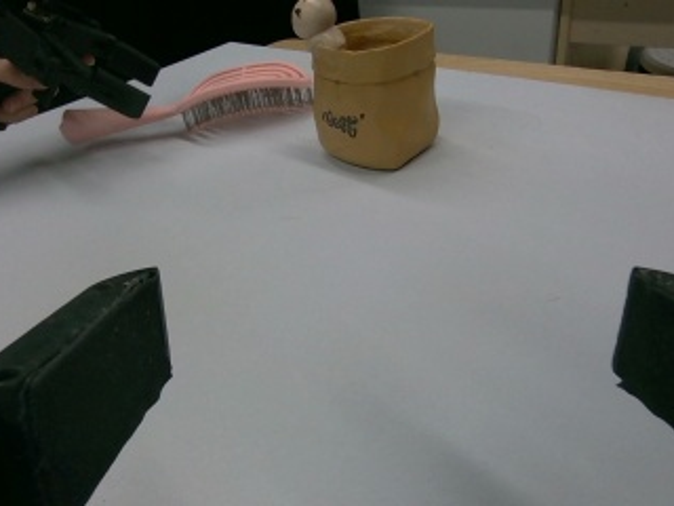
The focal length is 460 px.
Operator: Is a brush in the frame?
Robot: Yes.
